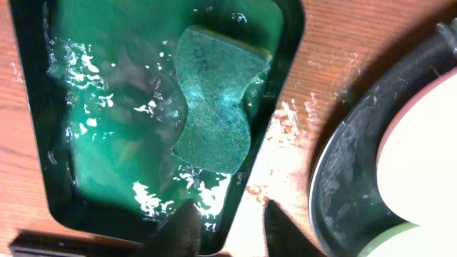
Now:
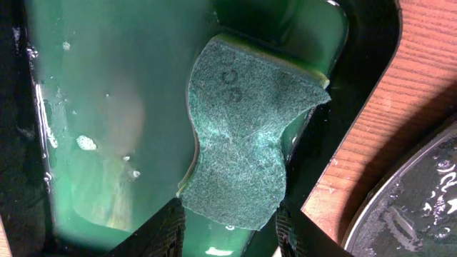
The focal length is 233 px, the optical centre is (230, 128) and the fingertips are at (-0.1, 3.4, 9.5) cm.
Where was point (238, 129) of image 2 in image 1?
[208, 91]
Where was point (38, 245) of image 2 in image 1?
[67, 196]
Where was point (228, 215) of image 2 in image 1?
[208, 162]
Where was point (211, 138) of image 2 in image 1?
[194, 100]
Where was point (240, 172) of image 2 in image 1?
[213, 125]
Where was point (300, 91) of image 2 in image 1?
[249, 62]
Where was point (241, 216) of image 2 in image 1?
[218, 163]
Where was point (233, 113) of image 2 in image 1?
[203, 79]
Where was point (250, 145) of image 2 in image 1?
[219, 104]
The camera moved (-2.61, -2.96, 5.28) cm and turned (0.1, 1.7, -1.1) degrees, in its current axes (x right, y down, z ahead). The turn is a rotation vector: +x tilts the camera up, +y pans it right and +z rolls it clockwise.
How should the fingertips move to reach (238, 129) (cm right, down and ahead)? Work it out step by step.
Same point in image 1: (208, 91)
Lens distortion: small
With the camera's turn undone = (208, 91) rotated by (-0.1, -1.7, 1.1) degrees = (202, 91)
Shift in y = 91 - 129 = -38 px
Pixels from centre = 91 - 128 = -37 px
Depth = (focal length * move down - pixels from centre * move ahead) / shift = (233 * (-2.96) - (-37) * 5.28) / (-38) = (-689.68 - (-195.36)) / (-38) = -494.32 / (-38) = 13.0 cm
Right of the camera = (x - centre x) * depth / focal length = (238 - 230) * 13.0 / 233 = 0.4 cm
Down from the camera = (y - centre y) * depth / focal length = (129 - 128) * 13.0 / 233 = 0.1 cm
From the fingertips = (right, down, depth) - fingertips = (0.4, 0.1, 13.0) - (-0.1, 3.4, 9.5) = (0.5, -3.3, 3.5) cm
Between the fingers? no
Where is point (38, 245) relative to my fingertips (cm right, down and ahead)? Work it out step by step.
Same point in image 1: (67, 196)
Lens distortion: small
With the camera's turn undone = (67, 196) rotated by (-0.1, -1.7, 1.1) degrees = (55, 195)
Shift in y = 195 - 245 = -50 px
Pixels from centre = 195 - 128 = 67 px
Depth = (focal length * move down - pixels from centre * move ahead) / shift = (233 * (-2.96) - 67 * 5.28) / (-50) = (-689.68 - 353.76) / (-50) = -1043.44 / (-50) = 20.9 cm
Right of the camera ~ -17.5 cm
Down from the camera ~ 10.7 cm
From the fingertips = (right, down, depth) - fingertips = (-17.5, 10.7, 20.9) - (-0.1, 3.4, 9.5) = (-17.4, 7.3, 11.4) cm
Between the fingers? no
